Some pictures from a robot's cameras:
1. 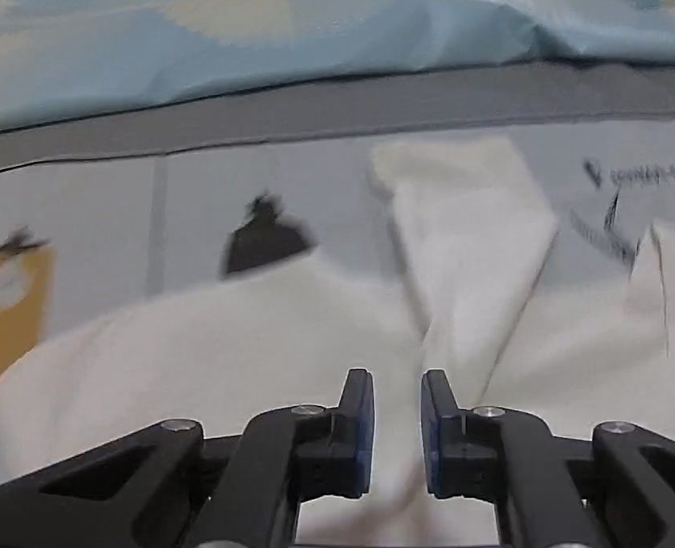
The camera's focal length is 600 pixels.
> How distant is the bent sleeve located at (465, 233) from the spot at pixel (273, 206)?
12.2 centimetres
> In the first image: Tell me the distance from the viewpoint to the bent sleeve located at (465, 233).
36.5 centimetres
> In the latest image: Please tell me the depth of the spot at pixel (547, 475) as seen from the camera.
8.1 centimetres
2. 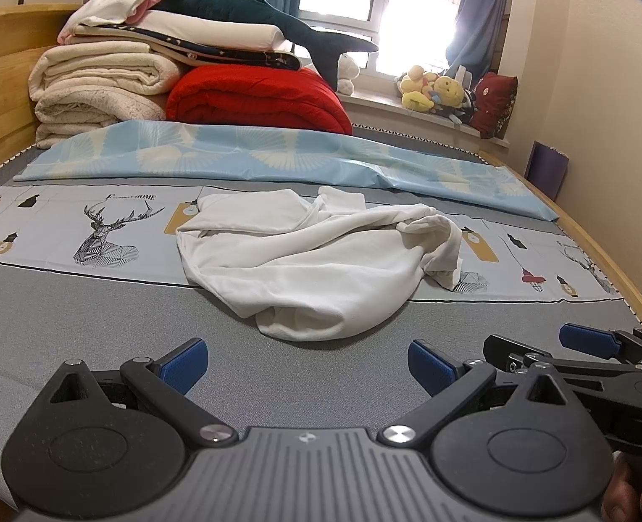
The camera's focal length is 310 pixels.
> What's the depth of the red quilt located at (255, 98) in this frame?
78.8 centimetres
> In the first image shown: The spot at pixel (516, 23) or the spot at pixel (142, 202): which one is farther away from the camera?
The spot at pixel (516, 23)
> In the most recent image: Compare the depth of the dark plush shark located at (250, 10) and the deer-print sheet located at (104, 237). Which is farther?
The dark plush shark
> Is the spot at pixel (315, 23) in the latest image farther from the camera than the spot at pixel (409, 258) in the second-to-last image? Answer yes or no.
Yes
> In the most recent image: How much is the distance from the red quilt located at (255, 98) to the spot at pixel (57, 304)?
72.0 centimetres
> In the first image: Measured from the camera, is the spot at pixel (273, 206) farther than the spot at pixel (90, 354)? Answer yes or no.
Yes
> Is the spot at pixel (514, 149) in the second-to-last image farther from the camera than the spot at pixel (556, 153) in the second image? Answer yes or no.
No
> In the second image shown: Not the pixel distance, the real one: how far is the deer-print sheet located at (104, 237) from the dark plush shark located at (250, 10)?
90.2 centimetres
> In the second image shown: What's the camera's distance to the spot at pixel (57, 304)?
31.9 centimetres
